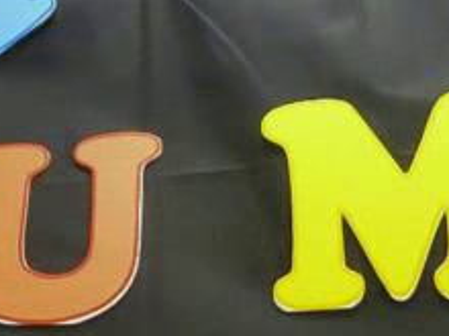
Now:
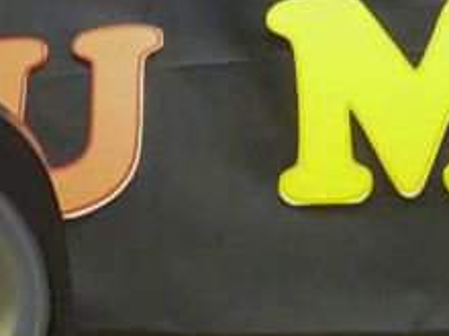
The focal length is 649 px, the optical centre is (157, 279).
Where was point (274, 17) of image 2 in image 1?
[269, 124]
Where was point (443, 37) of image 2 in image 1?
[433, 139]
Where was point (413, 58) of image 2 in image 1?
[403, 161]
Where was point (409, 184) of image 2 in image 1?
[400, 287]
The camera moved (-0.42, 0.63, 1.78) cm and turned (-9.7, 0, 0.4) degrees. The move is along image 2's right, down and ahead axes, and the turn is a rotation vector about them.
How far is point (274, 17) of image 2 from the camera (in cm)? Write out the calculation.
Same point in image 1: (269, 124)
Lens distortion: too large to triangulate
Depth: about 72.3 cm
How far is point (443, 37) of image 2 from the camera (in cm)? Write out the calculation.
Same point in image 1: (433, 139)
Lens distortion: too large to triangulate
Depth: about 65.3 cm
